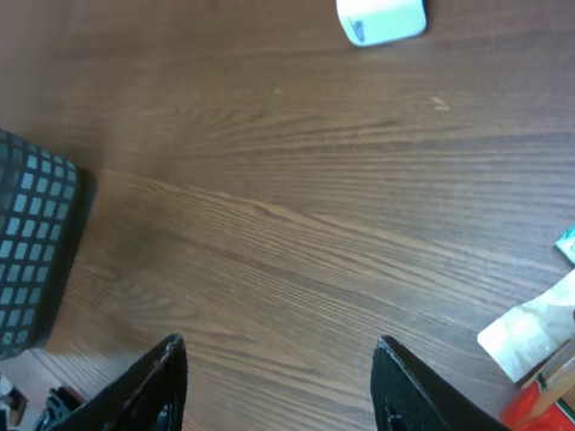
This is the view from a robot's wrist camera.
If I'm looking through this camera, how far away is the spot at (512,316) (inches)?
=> about 13.2in
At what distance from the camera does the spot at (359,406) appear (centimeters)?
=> about 38.4cm
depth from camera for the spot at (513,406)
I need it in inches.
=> about 10.7in
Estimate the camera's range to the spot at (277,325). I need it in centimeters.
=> about 44.9cm
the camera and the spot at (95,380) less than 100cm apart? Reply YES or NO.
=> YES
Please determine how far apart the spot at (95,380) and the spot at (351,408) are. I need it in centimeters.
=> about 41.4cm
